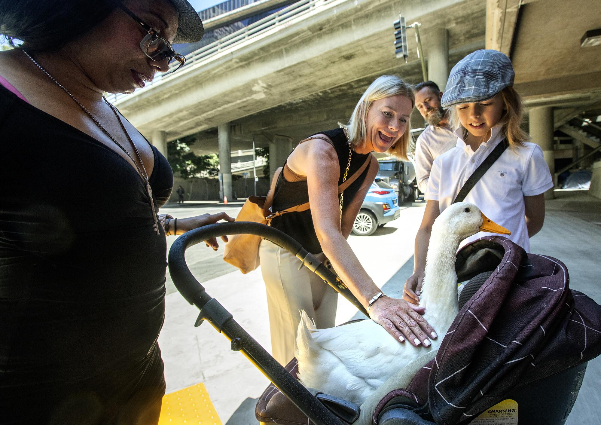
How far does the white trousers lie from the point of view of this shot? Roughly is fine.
Approx. 1.13 metres
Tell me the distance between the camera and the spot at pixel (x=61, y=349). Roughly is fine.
Approx. 0.61 metres
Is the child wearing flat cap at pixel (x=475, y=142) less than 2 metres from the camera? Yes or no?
Yes
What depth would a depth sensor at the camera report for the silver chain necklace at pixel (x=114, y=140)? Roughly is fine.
Approx. 0.72 metres
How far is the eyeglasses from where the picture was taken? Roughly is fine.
Approx. 0.72 metres
